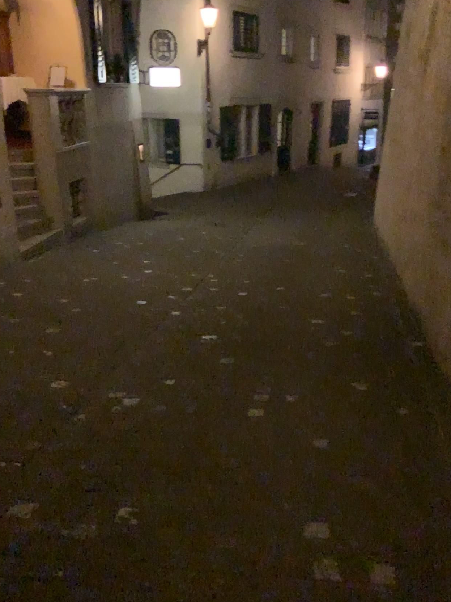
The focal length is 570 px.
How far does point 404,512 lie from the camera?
223 centimetres

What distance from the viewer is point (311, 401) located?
3275 millimetres

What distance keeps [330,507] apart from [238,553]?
45 centimetres

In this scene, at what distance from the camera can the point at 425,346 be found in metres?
4.05

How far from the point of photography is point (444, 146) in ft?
12.4

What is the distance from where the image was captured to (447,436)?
2807 mm

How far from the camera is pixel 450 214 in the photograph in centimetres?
342

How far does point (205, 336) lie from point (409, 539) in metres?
2.63

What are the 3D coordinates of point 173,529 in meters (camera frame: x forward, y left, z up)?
(2.16, 0.19, -0.84)

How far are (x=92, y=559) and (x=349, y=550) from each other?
886 mm

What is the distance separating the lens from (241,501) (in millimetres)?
2324

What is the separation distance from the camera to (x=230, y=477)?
8.21ft

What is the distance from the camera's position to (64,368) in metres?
3.81

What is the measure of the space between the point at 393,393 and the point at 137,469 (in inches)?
62.5

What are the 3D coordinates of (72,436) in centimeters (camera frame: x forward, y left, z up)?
(292, 76, -68)

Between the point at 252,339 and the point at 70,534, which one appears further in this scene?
the point at 252,339

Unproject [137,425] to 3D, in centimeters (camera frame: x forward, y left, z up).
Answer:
(302, 45, -65)

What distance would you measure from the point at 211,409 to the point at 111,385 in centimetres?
73

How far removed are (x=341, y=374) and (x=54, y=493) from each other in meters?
1.95
